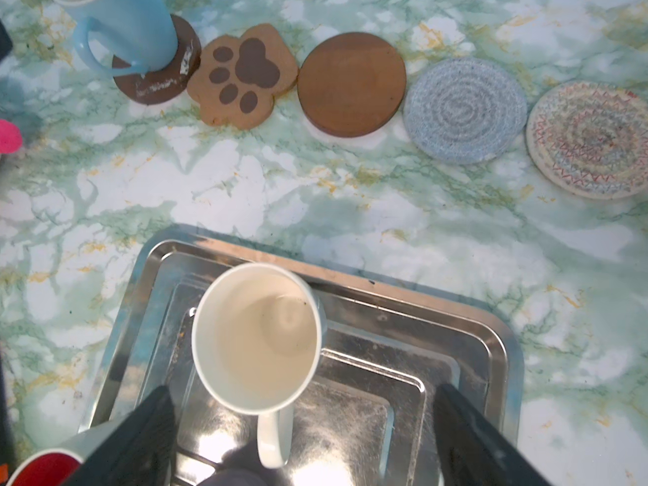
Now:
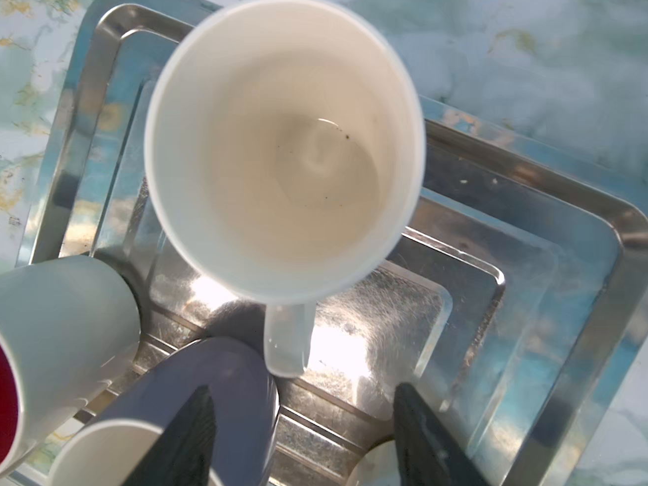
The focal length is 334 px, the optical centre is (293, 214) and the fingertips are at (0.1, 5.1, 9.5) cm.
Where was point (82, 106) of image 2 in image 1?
[136, 305]
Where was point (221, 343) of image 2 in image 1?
[231, 474]
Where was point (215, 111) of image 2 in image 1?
[222, 312]
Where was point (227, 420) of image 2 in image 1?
out of view
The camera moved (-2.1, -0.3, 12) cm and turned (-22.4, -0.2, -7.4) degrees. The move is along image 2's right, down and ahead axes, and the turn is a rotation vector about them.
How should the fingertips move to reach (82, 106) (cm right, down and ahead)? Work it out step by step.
Same point in image 1: (136, 305)
Lens distortion: small
With the camera's turn undone = (136, 305) rotated by (22.4, 0.2, 7.4) degrees = (138, 152)
Parallax in x = 138 - 82 = 56 px
Pixels from centre = 138 - 293 = -155 px
Depth = (focal length * move right - pixels from centre * move ahead) / parallax = (334 * (-2.1) - (-155) * 12) / 56 = (-701.4 - (-1860)) / 56 = 1158.6 / 56 = 20.7 cm
Right of the camera ≈ -13.2 cm
Down from the camera ≈ -6.2 cm
From the fingertips = (right, down, depth) - fingertips = (-13.2, -6.2, 20.7) - (0.1, 5.1, 9.5) = (-13.3, -11.3, 11.2) cm
Between the fingers? no
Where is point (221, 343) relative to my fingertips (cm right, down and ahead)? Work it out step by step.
Same point in image 1: (231, 474)
Lens distortion: small, but non-square pixels can throw off triangulation
Depth ≈ 20.3 cm
Right of the camera ≈ -4.4 cm
Down from the camera ≈ 7.4 cm
From the fingertips = (right, down, depth) - fingertips = (-4.4, 7.4, 20.3) - (0.1, 5.1, 9.5) = (-4.5, 2.3, 10.8) cm
Between the fingers? no
